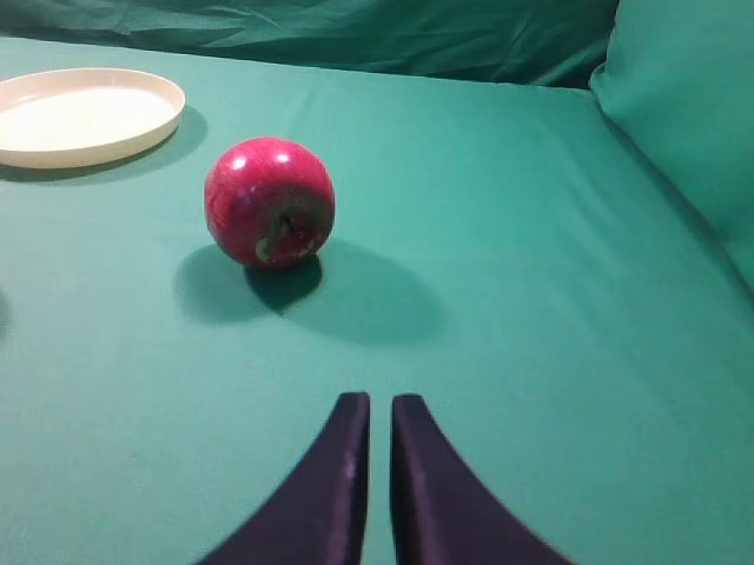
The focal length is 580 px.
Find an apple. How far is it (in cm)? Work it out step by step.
Location: (269, 201)
Opposite edges: (205, 202), (335, 202)
Apparent span = 335 - 205 = 130 px
Physical span ≈ 7.6 cm
Distance = focal length * physical span / apparent span = 580 * 7.6 / 130 = 33.9 cm
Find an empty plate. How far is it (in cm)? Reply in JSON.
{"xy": [83, 114], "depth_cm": 53.7}
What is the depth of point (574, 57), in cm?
70.4
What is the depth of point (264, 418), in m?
0.286
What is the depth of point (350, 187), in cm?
46.7
